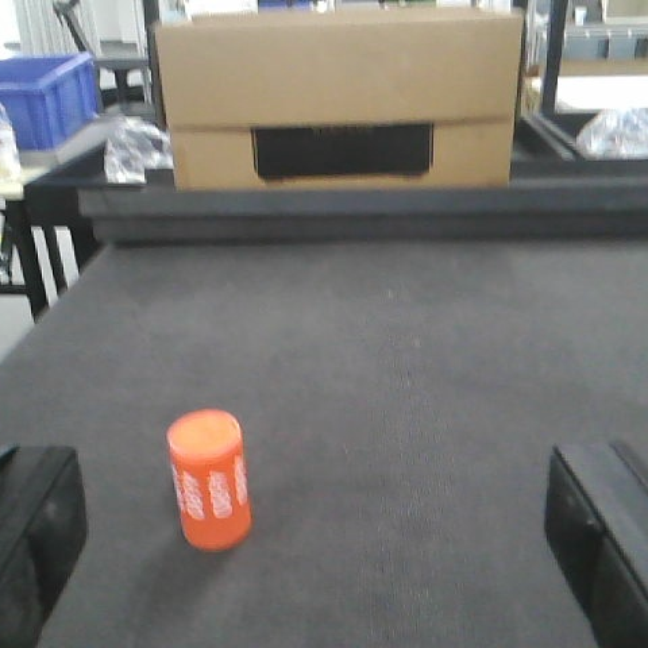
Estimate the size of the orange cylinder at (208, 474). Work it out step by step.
True size: about 9.2 cm
Opposite edges: (201, 410), (218, 549)
Size in the image = sqrt((218 - 201)^2 + (549 - 410)^2) = 140 px
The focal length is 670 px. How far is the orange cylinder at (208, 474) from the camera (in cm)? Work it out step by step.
Depth = focal length * true size / size in the image = 670 * 9.2 / 140 = 44.0 cm
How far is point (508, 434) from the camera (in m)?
0.55
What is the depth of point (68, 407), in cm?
61.1
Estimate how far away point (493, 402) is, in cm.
58.9
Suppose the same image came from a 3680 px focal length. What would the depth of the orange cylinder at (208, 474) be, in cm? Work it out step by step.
Depth = focal length * true size / size in the image = 3680 * 9.2 / 140 = 241.8 cm
